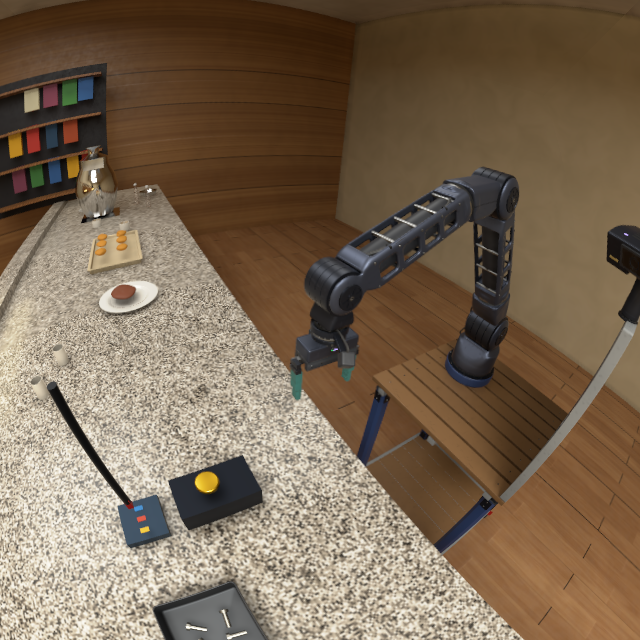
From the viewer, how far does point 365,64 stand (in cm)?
400.2

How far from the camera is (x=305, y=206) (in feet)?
17.29

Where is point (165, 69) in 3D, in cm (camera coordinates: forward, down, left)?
(301.6, -315.1, 194.3)

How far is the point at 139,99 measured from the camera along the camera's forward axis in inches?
120.88

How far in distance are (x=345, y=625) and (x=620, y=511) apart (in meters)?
2.28

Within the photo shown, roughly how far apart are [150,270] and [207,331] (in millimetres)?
661

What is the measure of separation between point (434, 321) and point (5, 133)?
497.2cm

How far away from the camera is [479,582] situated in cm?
112.7

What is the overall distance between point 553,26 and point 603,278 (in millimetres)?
2564

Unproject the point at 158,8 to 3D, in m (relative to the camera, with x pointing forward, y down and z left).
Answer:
(2.449, -3.858, 2.000)

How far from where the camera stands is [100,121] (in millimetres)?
2555

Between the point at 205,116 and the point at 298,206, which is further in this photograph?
the point at 298,206

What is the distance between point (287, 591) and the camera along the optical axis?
486mm

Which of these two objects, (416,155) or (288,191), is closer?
(416,155)

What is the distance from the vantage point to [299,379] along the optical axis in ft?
1.99

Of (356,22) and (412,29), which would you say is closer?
(412,29)

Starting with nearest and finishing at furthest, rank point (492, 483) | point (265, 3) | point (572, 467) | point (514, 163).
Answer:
point (492, 483) < point (572, 467) < point (514, 163) < point (265, 3)

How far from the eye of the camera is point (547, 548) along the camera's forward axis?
1221 millimetres

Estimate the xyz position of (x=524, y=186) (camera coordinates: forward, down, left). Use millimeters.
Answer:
(2761, -1367, -2095)

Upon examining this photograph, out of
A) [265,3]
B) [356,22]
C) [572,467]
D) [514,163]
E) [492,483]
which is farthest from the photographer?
[356,22]

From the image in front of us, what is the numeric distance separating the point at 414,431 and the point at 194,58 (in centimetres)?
477.0

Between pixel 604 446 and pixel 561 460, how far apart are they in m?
0.56

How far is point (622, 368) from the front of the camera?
2.22m
